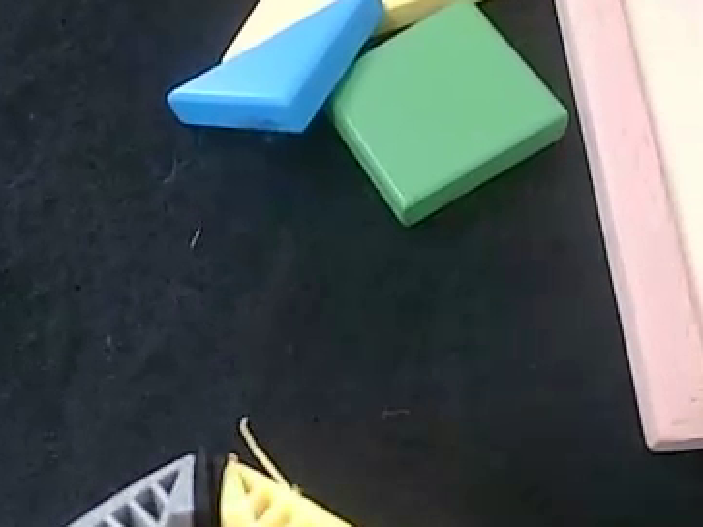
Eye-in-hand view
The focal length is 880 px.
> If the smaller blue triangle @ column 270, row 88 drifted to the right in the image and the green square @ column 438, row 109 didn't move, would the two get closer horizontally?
Yes
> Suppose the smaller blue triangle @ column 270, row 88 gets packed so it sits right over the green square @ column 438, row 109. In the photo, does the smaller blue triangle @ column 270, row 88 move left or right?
Right
